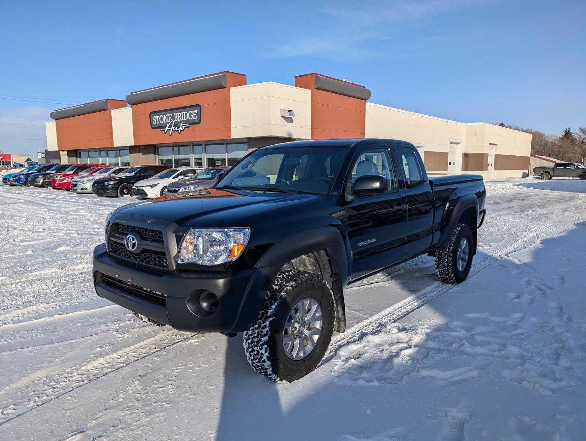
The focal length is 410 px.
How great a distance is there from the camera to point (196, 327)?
274 cm

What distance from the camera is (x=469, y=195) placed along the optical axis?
5.76 metres

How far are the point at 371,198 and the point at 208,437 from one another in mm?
2464

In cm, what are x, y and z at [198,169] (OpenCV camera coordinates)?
(-410, -221, 1783)

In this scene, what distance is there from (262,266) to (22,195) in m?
21.6

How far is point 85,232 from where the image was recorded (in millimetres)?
9117

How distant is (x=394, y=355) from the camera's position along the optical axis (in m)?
3.46

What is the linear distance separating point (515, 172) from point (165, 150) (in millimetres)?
39814

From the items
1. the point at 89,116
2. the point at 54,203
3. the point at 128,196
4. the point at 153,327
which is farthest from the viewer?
the point at 89,116

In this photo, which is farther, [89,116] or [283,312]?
[89,116]

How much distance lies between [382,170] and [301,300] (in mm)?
1982

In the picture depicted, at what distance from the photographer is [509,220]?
11633 millimetres

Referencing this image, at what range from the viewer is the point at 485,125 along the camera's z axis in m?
38.2

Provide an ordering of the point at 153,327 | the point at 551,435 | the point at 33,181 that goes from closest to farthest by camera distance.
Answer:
the point at 551,435 < the point at 153,327 < the point at 33,181

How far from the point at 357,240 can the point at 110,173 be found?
829 inches

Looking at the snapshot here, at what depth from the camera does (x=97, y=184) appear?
18.2m

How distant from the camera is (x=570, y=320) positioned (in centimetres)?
415

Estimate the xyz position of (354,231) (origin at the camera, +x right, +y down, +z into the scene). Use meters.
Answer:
(0.55, 0.10, 3.69)

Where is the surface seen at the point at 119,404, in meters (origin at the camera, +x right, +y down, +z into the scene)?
(-1.21, 1.28, 2.85)

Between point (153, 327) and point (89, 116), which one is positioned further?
point (89, 116)

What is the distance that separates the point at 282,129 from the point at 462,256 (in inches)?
702

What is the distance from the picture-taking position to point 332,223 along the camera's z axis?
3.41 m

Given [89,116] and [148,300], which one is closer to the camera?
[148,300]
